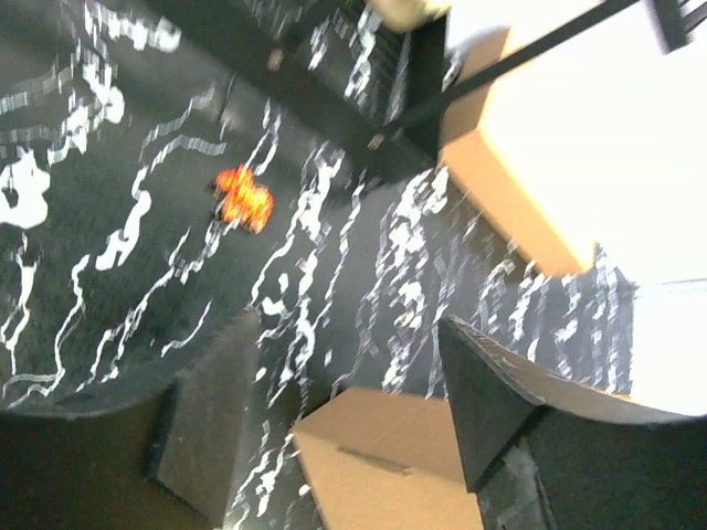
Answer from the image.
[INFO] the spot at pixel [137, 119] vs the spot at pixel [211, 382] depth delta (mm): 172
[INFO] the spot at pixel [392, 310] vs the spot at pixel [288, 186] depth delta (mm): 53
[INFO] the spot at pixel [236, 124] vs the spot at pixel [51, 281] depth delta (mm): 89
[INFO] measured depth of the spot at pixel [325, 395] (mm): 331
